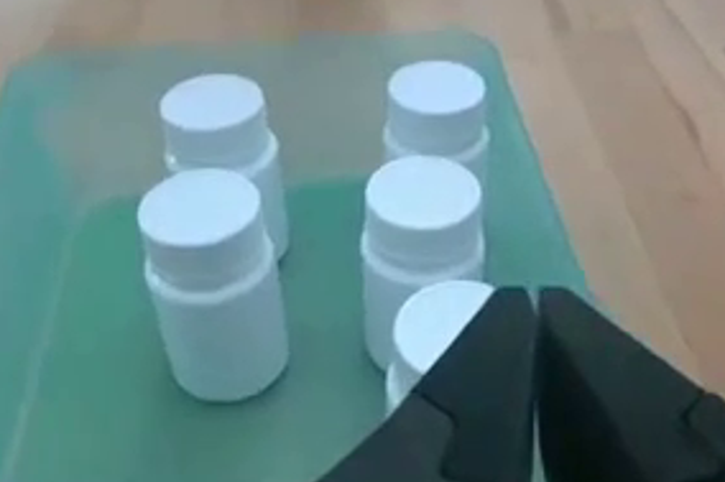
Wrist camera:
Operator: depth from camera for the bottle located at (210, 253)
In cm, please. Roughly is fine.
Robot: 24 centimeters
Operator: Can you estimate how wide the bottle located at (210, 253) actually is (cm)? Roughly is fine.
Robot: 4 centimeters
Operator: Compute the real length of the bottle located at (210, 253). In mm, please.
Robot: 77 millimeters
